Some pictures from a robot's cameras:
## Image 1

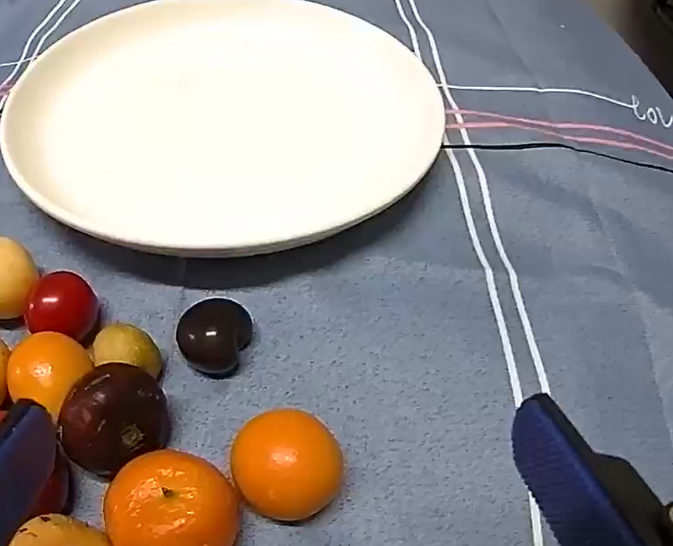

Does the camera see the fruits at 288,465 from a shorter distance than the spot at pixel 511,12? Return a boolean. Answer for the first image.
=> true
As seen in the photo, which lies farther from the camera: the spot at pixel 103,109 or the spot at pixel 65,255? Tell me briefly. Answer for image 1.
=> It's the spot at pixel 103,109.
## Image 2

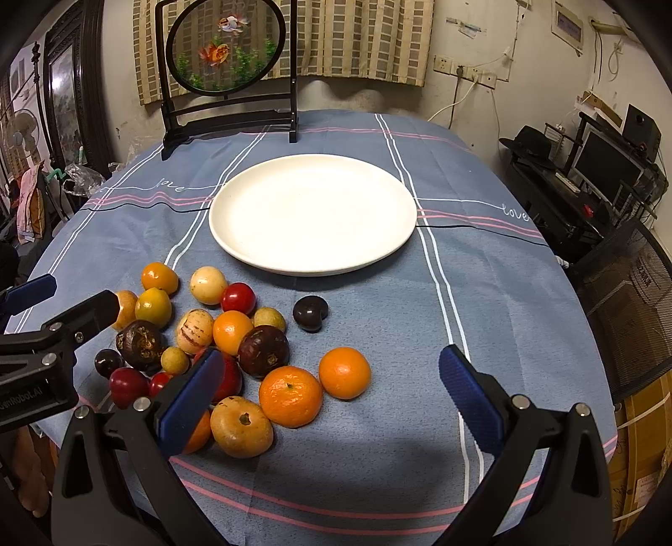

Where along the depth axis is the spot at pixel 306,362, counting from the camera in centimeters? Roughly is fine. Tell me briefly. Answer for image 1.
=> Maybe 23 cm.
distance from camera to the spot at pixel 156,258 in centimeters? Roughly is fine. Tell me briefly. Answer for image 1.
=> It's about 25 cm away.
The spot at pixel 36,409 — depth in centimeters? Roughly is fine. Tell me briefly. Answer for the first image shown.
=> It's roughly 9 cm from the lens.
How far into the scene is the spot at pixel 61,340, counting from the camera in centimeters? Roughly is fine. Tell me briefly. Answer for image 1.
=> Roughly 19 cm from the viewpoint.
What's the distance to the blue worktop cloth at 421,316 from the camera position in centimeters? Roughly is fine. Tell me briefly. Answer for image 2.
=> I'd estimate 23 cm.
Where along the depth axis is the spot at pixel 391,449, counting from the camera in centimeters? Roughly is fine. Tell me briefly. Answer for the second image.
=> The depth is 15 cm.
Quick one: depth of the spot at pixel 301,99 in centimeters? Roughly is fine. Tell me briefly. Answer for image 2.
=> I'd say 102 cm.
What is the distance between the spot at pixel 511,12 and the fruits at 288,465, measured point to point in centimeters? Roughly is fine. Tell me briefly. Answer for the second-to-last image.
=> Just about 45 cm.
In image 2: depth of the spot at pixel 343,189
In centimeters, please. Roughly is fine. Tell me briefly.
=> Approximately 37 cm.
